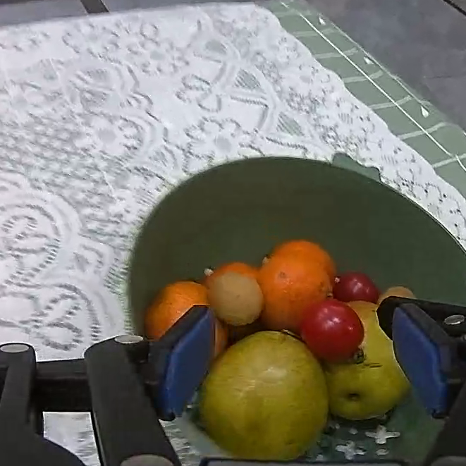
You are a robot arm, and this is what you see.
Does a 0.02 m opening suffice to grasp the red cherry tomato at x=329, y=326 across its width?
=> no
Along the viewing direction, how far away is the red cherry tomato at x=329, y=326? Tell me briefly.
=> The red cherry tomato at x=329, y=326 sits about 0.244 m away.
How far from the camera would you say the green bowl is? Tell me briefly.
=> It's about 0.305 m away.
